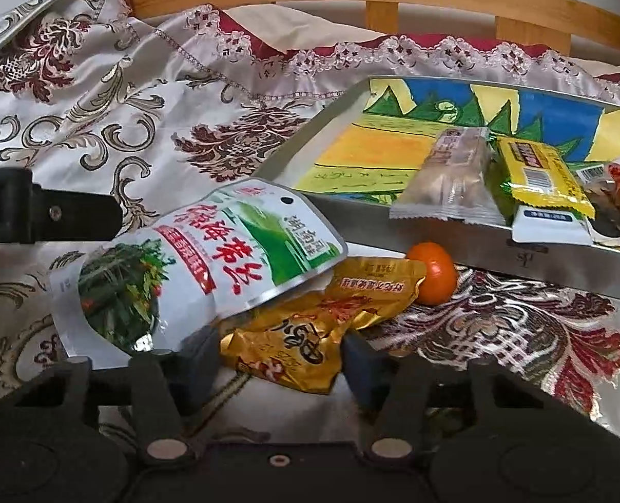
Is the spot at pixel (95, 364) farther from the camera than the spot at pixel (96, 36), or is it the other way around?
the spot at pixel (96, 36)
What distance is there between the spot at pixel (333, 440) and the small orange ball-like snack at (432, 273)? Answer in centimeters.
10.0 cm
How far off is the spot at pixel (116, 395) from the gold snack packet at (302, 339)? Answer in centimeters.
8.0 cm
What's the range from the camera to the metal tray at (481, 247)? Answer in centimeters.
19.5 cm
